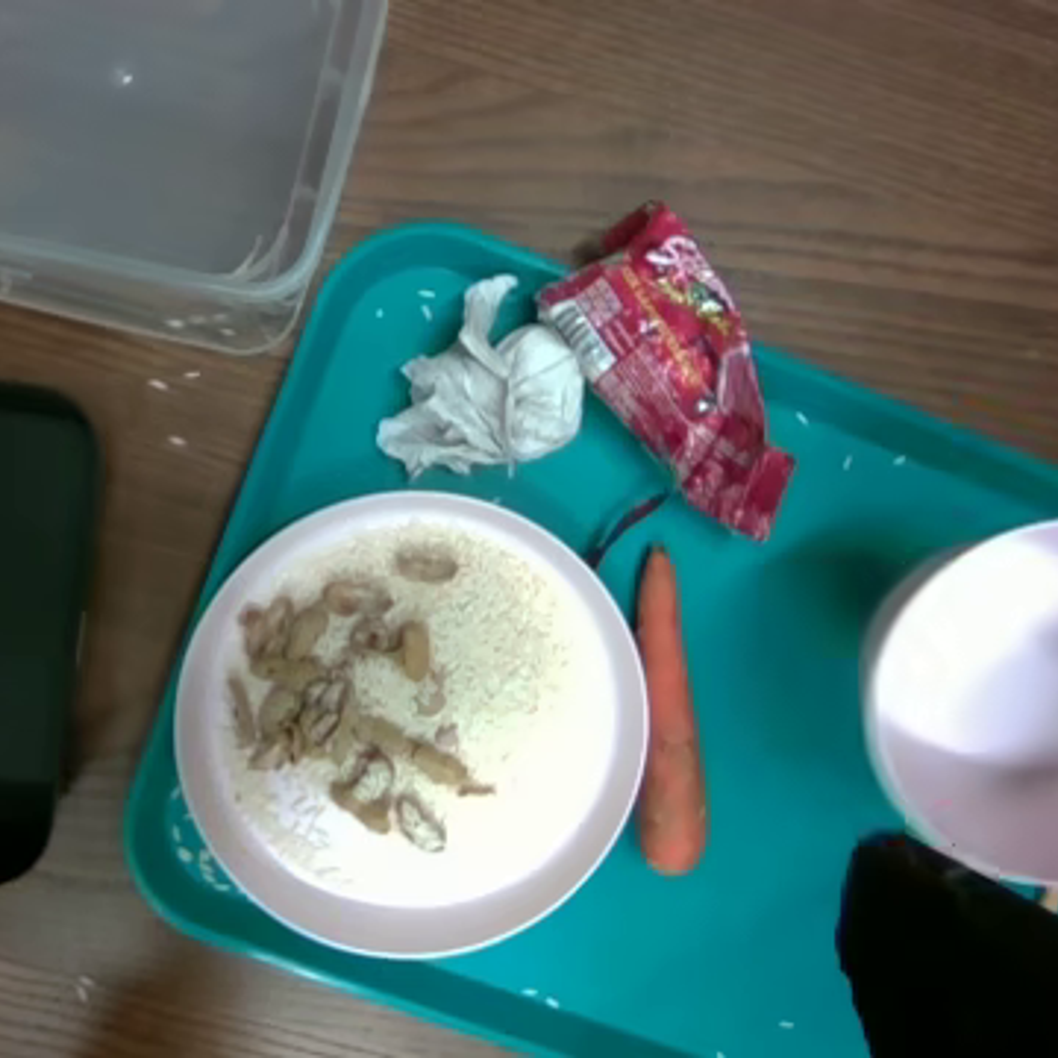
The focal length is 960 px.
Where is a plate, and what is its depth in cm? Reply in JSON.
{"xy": [442, 927], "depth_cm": 38.7}
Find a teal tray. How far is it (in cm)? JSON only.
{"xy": [677, 965], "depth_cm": 40.7}
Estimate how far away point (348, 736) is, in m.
0.380
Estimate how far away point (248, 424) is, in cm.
38.7
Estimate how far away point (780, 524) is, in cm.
39.8
